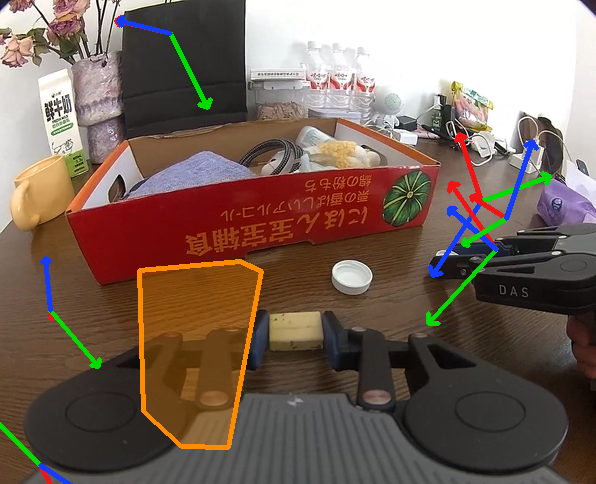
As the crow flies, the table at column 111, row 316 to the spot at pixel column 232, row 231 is 11.5 cm.
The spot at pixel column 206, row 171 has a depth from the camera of 27.9 cm.
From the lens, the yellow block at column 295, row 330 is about 14.7 cm away.
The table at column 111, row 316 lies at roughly 16.8 cm from the camera.
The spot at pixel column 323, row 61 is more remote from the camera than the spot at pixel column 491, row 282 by 41.1 cm.
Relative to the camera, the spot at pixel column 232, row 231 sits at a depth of 20.4 cm.
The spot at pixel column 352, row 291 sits 19.4 cm from the camera.
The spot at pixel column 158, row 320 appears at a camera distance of 17.0 cm.
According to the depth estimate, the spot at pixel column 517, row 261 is 12.9 cm from the camera.
